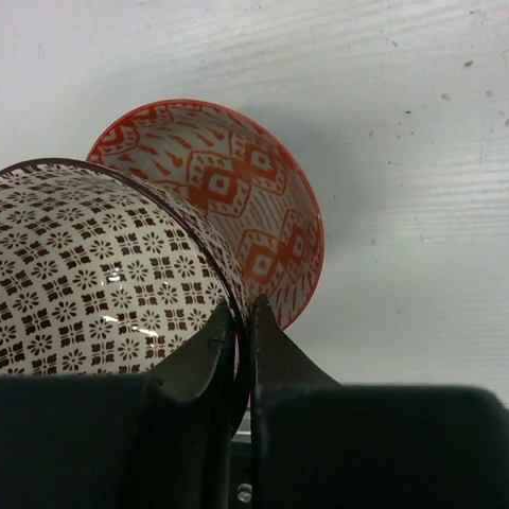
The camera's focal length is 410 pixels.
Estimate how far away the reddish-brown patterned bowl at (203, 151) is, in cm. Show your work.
Physical span ≈ 10.2 cm
Edge pixels: (136, 109), (320, 268)
Span in the image = √((320 − 136)² + (268 − 109)²) = 243 px
Distance = focal length × physical span / span in the image = 410 × 10.2 / 243 = 17.2 cm
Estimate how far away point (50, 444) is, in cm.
3.3
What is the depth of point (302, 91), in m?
0.202
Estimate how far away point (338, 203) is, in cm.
21.8
